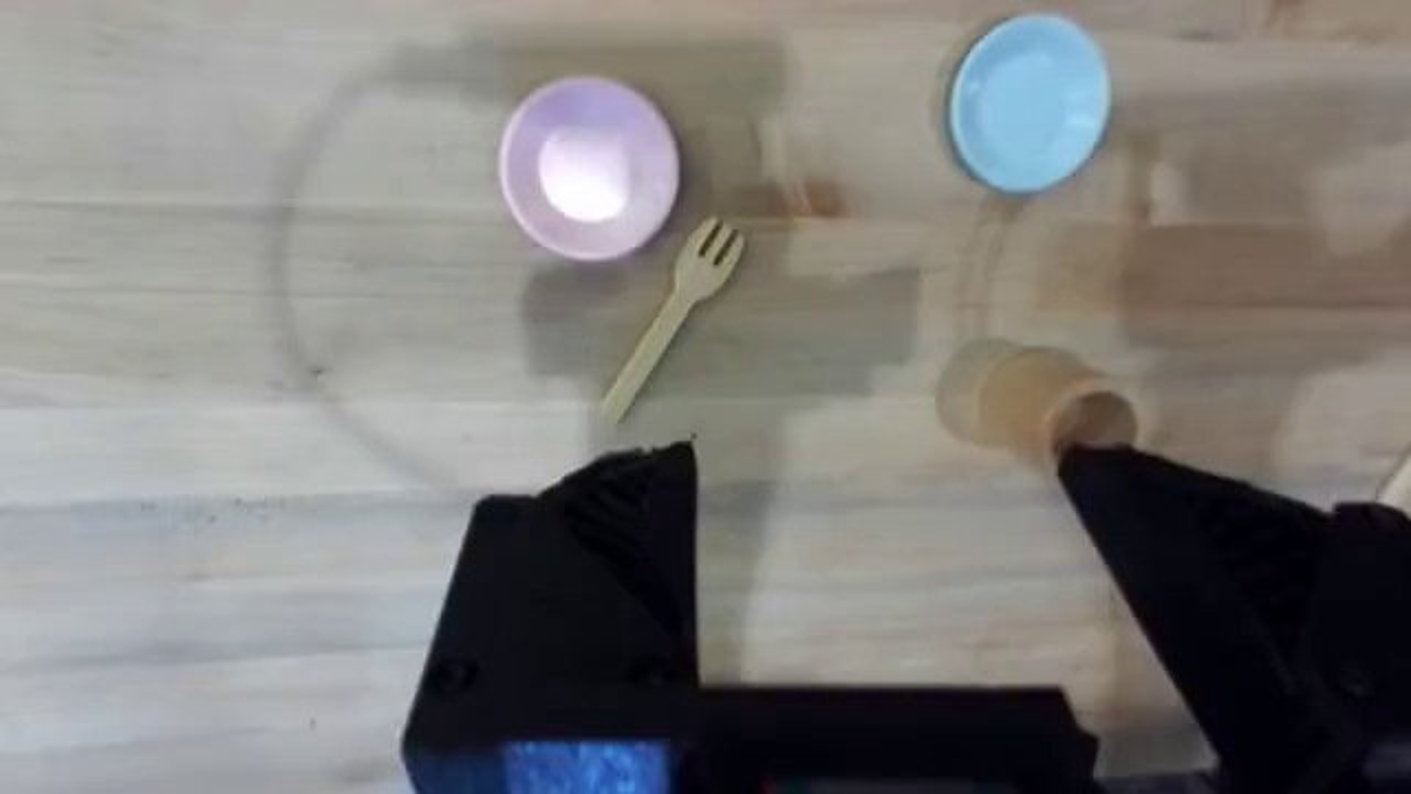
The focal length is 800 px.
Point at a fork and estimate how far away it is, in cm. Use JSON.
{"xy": [669, 334], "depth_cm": 39.5}
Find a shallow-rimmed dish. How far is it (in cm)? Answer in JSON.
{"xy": [587, 168], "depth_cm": 36.3}
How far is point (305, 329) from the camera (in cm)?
37.0
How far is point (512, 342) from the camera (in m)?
0.39
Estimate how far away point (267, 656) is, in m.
0.41
